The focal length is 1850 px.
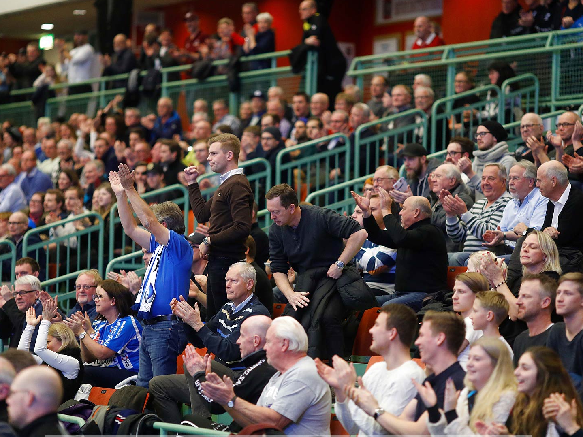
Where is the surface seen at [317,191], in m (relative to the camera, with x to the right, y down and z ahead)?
(0.25, -0.26, 17.84)

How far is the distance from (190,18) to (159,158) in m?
7.10

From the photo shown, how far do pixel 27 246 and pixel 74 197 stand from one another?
70.5 inches

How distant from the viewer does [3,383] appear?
905cm

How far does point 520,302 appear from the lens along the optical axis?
10.8 meters

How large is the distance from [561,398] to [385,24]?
88.0 feet

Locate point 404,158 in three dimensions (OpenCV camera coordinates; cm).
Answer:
(109, -57, 1783)

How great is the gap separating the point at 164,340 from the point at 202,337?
3.01 feet

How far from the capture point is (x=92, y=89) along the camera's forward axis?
33142 millimetres

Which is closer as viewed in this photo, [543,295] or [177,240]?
[543,295]

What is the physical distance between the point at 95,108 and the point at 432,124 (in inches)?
497

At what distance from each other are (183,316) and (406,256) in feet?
9.70

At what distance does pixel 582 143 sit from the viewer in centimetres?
1733

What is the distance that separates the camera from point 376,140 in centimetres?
2064

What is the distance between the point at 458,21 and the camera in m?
31.5

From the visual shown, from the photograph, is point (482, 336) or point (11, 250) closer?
point (482, 336)

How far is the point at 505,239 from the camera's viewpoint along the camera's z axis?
1467 cm

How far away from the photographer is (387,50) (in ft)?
115

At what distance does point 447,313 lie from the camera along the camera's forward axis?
9863 mm

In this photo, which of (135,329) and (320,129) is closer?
(135,329)

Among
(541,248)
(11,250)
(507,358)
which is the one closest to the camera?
(507,358)

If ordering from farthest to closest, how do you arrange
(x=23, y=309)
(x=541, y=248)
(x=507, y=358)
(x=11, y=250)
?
(x=11, y=250), (x=23, y=309), (x=541, y=248), (x=507, y=358)

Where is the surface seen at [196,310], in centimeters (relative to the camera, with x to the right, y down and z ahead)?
(-62, 61, 1213)
